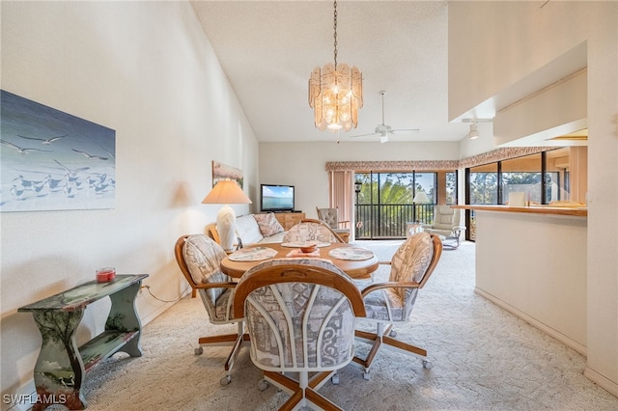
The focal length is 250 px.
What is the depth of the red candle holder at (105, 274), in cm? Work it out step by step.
Edge pixels: (95, 275), (115, 275)
Real span ≈ 12.6 cm
Span in pixels = 115 - 95 = 20 px
Depth = focal length × real span / span in pixels = 250 × 12.6 / 20 = 157.5 cm
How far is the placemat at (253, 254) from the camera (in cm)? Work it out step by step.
Edge pixels: (228, 256), (278, 252)
Real span ≈ 36.2 cm
Span in pixels = √((278 - 228)² + (256 - 252)²) = 50 px
Depth = focal length × real span / span in pixels = 250 × 36.2 / 50 = 181.0 cm
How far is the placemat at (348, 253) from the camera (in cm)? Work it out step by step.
Edge pixels: (328, 254), (373, 254)
Real span ≈ 32.2 cm
Span in pixels = 373 - 328 = 45 px
Depth = focal length × real span / span in pixels = 250 × 32.2 / 45 = 178.9 cm
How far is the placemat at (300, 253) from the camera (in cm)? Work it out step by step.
Edge pixels: (285, 255), (320, 254)
Real span ≈ 24.4 cm
Span in pixels = √((320 - 285)² + (255 - 254)²) = 35 px
Depth = focal length × real span / span in pixels = 250 × 24.4 / 35 = 174.3 cm
